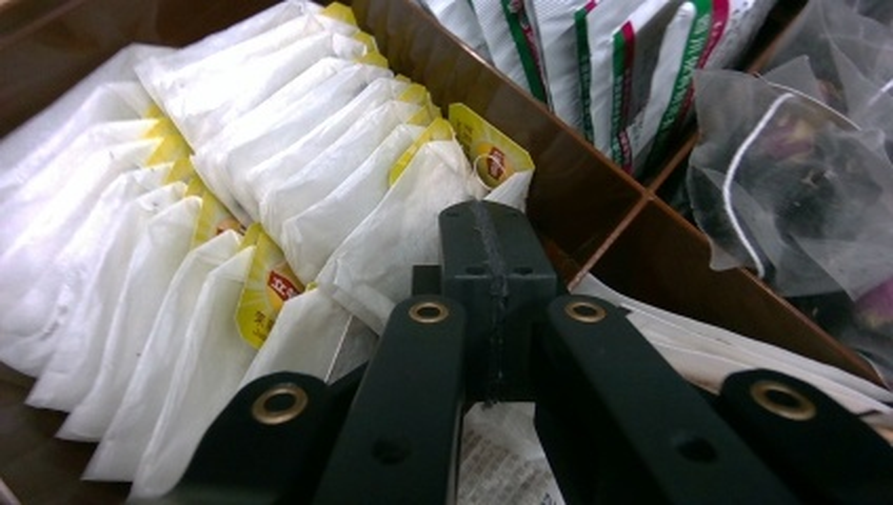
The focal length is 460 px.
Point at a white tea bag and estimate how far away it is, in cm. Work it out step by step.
Position in the image: (390, 238)
Endpoints: (344, 308), (464, 162)
Apparent size = sqrt((464 - 344)^2 + (308 - 162)^2) = 189 px
Real size: about 5.3 cm
Distance = focal length * real size / apparent size = 460 * 5.3 / 189 = 12.9 cm
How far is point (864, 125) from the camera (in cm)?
10.7
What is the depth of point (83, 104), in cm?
11.2
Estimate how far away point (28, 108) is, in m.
0.11
